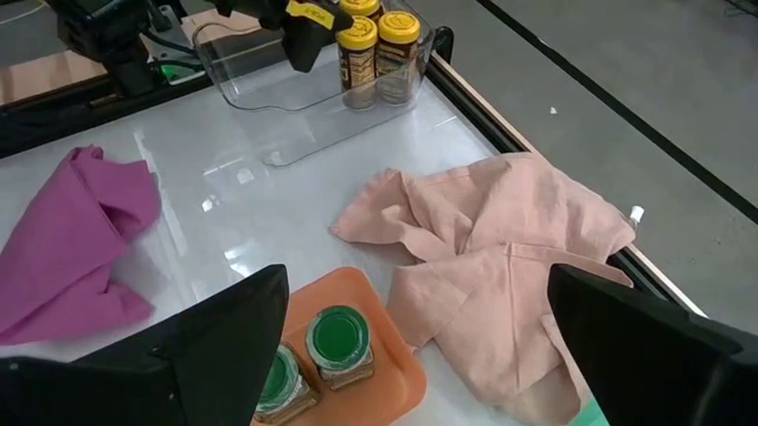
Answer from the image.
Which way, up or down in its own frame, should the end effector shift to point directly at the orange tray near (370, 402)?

down

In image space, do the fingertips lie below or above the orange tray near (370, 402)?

above

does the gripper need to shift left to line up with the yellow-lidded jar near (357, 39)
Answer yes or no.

yes

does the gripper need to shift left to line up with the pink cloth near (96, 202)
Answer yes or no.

yes

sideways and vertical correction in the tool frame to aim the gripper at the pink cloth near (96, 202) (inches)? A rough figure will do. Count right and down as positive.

-12, 3

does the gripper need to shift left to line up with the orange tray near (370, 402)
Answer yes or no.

yes

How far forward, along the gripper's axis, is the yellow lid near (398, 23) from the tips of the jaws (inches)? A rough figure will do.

16

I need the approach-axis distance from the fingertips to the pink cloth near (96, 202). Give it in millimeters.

276

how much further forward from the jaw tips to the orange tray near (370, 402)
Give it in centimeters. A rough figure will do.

16

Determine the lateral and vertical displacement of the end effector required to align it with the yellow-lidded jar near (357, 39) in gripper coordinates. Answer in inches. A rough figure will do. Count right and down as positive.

-2, -4

